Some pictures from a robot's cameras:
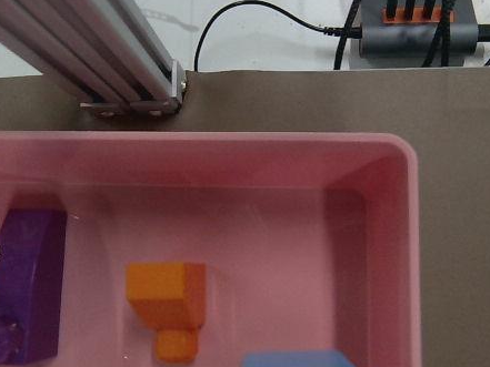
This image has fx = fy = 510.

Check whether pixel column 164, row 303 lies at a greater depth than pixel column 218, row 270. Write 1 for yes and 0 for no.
0
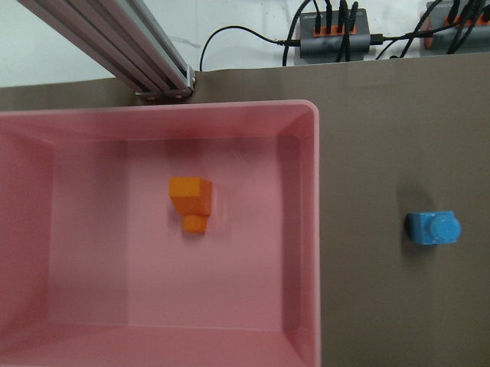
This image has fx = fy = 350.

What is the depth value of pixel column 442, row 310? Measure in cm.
37.4 centimetres
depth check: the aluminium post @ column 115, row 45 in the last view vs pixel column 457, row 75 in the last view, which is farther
pixel column 457, row 75 in the last view
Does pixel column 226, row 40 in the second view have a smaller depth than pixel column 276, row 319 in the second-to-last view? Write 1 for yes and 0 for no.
0
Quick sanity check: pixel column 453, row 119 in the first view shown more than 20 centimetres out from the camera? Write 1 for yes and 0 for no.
1
